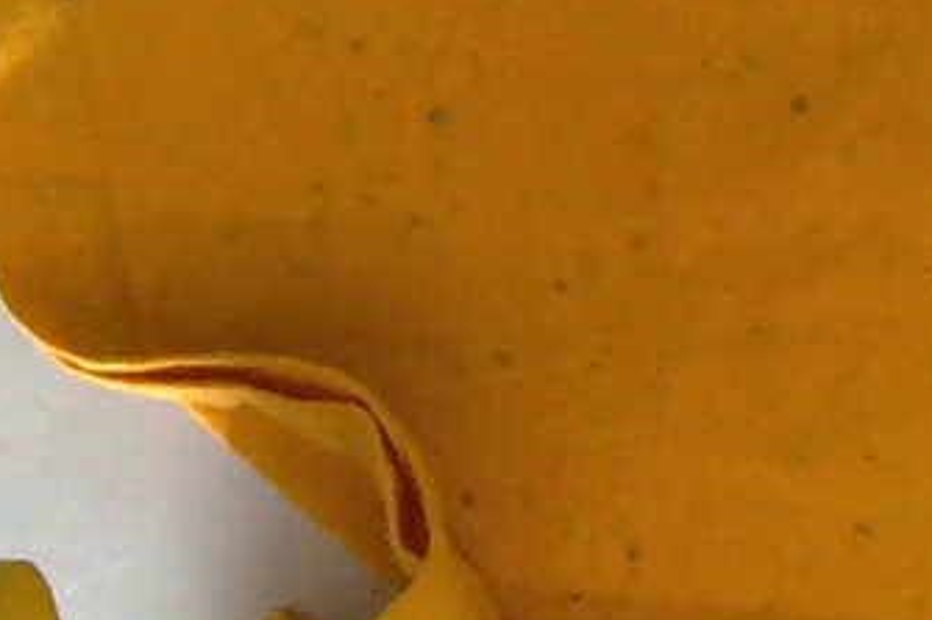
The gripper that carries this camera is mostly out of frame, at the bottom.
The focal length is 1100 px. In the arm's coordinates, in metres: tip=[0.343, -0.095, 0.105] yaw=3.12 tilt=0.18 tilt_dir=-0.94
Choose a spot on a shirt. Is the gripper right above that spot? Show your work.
Shirt: at (746, 45)
Where the gripper would land: (600, 270)
Offset right in the image ≈ 0.021 m
Offset up in the image ≈ 0.035 m
Image right, in the arm's axes = (cos(yaw), sin(yaw)) = (cos(3.12), sin(3.12)) = (-1.000, 0.022)
Image up, in the arm's axes = (-sin(yaw), cos(yaw)) = (-0.022, -1.000)
Move = offset right · image right + offset up · image up = 0.021 · (-1.000, 0.022) + 0.035 · (-0.022, -1.000) = (-0.022, -0.035) m
New position = tip + move = (0.343, -0.095) + (-0.022, -0.035) = (0.321, -0.130) m
Distance to move = √((-0.022)² + (-0.035)²) = 0.041 m
Lined up (within 0.02 m)? 0.041 ≥ 0.02, so no
